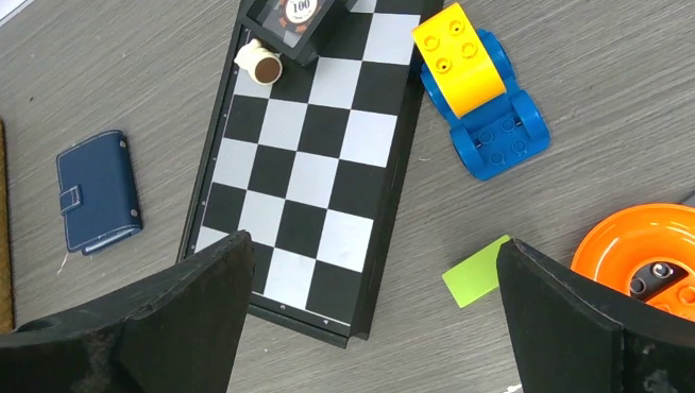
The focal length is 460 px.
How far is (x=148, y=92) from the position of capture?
47.0 centimetres

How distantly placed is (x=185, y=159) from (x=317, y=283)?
0.653 ft

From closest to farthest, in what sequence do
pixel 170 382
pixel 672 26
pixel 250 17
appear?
pixel 170 382, pixel 672 26, pixel 250 17

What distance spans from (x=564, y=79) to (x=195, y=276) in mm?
279

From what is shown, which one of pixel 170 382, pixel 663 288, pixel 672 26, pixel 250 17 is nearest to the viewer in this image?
pixel 170 382

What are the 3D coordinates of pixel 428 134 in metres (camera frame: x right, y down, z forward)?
(0.060, -0.046, 0.333)

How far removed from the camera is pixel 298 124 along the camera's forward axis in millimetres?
338

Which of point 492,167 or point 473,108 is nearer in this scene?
point 473,108

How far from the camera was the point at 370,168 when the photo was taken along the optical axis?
309 mm

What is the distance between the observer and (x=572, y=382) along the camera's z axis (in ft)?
0.289

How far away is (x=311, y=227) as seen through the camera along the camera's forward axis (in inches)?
12.75

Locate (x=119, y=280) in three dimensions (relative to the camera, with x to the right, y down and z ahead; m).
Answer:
(-0.216, 0.080, 0.454)

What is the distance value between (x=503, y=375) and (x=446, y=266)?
0.079 metres

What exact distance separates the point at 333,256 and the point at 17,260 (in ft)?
1.345

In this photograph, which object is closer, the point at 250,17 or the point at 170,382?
the point at 170,382

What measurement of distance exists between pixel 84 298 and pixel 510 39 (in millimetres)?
458

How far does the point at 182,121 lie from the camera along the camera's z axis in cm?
44.5

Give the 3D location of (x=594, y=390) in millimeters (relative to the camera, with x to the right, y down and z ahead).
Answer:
(44, 35, 79)

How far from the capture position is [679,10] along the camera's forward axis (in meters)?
0.270

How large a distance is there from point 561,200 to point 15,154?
58.4cm

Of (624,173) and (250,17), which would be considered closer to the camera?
(624,173)

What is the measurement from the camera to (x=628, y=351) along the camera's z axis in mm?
68

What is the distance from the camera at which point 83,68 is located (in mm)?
520
